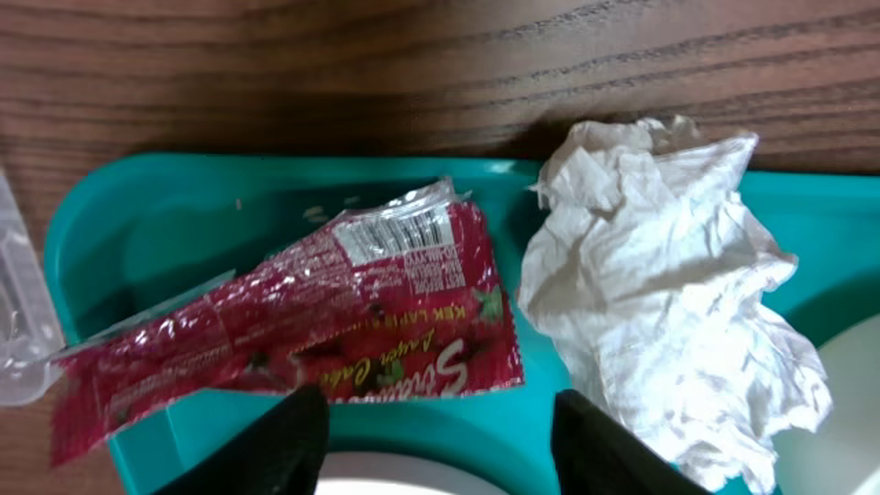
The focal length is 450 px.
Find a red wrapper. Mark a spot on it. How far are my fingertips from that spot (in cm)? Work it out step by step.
Where the fingertips would meet: pixel (438, 406), depth ≈ 9.5 cm
Red wrapper: pixel (367, 315), depth ≈ 13.8 cm
Forward = object depth - fingertip depth = 13.8 - 9.5 = 4.3 cm
Right of the fingertips ≈ -2.2 cm
Down from the fingertips ≈ -1.3 cm
Straight-line distance = √(forward² + right² + down²) = √(4.3² + (-2.2)² + (-1.3)²) = 5.0 cm
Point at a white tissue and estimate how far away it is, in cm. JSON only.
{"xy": [655, 260], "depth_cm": 10.0}
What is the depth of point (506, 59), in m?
0.122
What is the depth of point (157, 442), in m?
0.181
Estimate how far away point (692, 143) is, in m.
0.101
